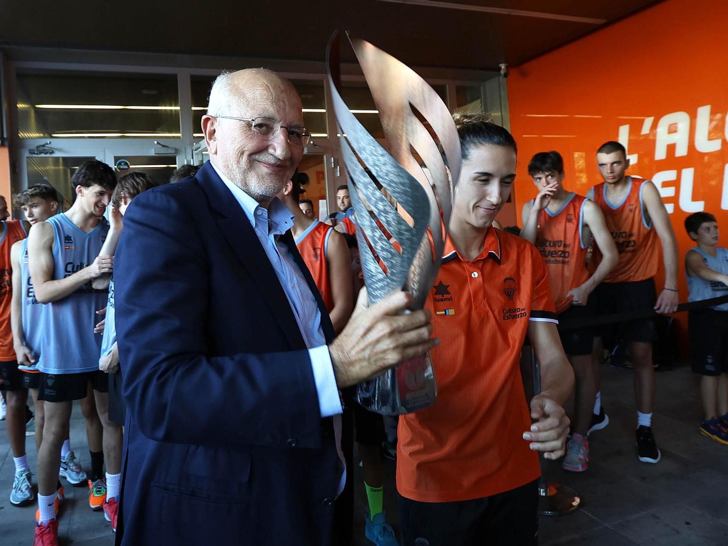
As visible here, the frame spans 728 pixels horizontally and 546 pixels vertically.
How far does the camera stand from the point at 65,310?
106 inches

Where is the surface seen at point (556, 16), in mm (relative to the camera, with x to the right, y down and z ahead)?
(2144, -2860, 6104)

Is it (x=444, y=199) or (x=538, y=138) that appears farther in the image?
(x=538, y=138)

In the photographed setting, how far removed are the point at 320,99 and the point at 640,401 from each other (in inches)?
217

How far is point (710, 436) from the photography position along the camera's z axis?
3.73 meters

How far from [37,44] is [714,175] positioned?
718cm

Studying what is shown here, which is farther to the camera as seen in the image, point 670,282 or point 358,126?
point 670,282

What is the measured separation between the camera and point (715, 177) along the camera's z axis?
540cm

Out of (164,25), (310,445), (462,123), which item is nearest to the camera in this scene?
(310,445)

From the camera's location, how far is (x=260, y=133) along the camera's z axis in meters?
1.01

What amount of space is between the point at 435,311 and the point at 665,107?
567 centimetres

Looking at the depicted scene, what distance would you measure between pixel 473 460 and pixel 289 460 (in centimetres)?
63

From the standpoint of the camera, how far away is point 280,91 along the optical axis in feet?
3.35

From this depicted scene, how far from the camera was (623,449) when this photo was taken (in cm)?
361

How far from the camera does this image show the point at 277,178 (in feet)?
3.45

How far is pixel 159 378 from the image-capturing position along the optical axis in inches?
30.2

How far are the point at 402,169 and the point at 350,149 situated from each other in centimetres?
10

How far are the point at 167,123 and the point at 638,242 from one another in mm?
5530

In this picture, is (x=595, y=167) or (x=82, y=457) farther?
(x=595, y=167)

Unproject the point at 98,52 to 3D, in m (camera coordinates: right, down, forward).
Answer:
(-3.08, -2.55, 6.20)

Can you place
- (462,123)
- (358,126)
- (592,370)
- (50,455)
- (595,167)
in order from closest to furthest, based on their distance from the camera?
(358,126), (462,123), (50,455), (592,370), (595,167)

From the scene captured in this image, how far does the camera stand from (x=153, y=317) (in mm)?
800

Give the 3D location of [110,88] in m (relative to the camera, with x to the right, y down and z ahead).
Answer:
(-3.06, -2.22, 6.46)
